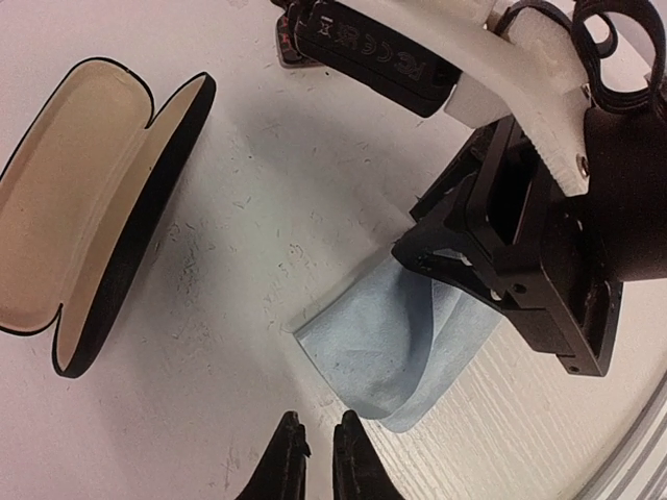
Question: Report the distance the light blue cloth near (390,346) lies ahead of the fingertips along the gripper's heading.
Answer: 6.7 cm.

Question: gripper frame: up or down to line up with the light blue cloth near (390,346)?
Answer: Down.

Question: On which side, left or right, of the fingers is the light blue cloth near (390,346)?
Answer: Right.

